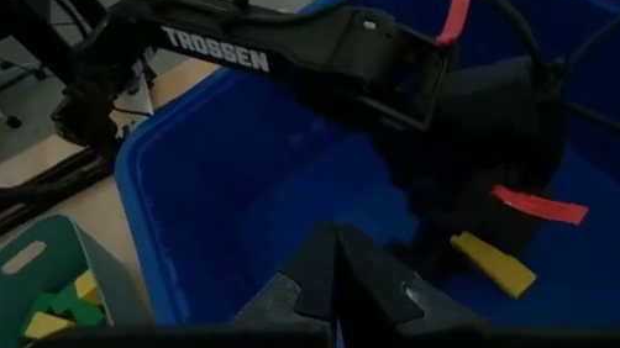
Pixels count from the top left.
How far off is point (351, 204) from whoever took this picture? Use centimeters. 50.4
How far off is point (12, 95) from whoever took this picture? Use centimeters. 222.5
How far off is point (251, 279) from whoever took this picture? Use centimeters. 49.0
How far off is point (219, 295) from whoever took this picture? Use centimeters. 37.6
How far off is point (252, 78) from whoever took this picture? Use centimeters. 42.5
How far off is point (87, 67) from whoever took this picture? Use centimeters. 40.7
